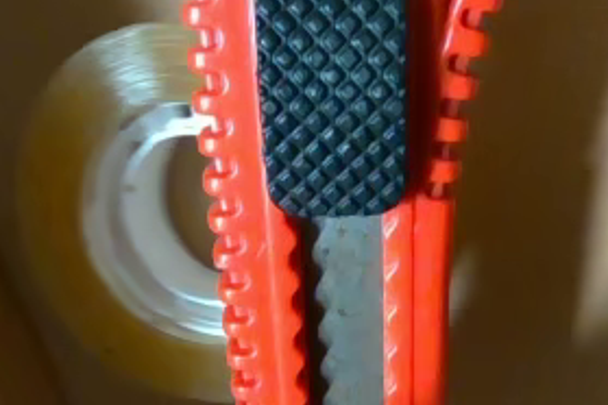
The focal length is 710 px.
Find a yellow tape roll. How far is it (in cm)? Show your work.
Position in the image: (127, 284)
Edge pixels: (97, 39), (132, 375)
Size in the image = √((132 - 97)² + (375 - 39)²) = 338 px
Real size ≈ 5.0 cm
Distance = focal length × real size / size in the image = 710 × 5.0 / 338 = 10.5 cm
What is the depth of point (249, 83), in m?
0.06
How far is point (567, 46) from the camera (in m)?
0.10
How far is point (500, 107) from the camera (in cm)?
10.3
